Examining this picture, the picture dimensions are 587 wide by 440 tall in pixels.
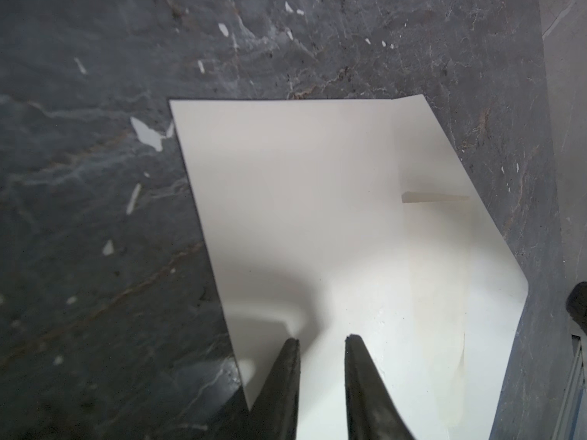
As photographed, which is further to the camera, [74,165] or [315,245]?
[315,245]

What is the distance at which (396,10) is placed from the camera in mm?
138

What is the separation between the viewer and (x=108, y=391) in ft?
0.24

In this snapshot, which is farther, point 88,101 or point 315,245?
point 315,245

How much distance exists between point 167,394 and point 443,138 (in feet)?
0.62

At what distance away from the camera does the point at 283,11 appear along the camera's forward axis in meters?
0.10

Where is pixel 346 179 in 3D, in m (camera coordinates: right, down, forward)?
(0.025, -0.017, 0.115)

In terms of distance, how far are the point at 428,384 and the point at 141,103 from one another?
0.601ft

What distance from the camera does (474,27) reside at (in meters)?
0.20

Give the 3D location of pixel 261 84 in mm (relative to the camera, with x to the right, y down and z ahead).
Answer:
(-11, -46, 94)

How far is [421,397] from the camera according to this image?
14.2 centimetres

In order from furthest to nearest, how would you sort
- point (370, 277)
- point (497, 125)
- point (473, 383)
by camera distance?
point (497, 125) → point (473, 383) → point (370, 277)

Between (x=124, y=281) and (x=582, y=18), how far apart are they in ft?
2.00

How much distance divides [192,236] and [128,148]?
0.03m

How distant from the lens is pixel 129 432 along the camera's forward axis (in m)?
0.07

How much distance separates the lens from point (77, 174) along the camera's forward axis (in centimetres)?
6.9

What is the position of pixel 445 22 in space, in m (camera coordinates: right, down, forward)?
(0.110, -0.133, 0.169)

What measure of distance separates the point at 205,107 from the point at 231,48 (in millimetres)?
23

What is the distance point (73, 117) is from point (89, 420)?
69mm

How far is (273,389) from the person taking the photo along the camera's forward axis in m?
0.08

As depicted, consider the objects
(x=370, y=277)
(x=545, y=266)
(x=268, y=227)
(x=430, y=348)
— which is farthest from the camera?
(x=545, y=266)

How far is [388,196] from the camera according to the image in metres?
0.13

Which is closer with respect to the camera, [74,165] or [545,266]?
[74,165]
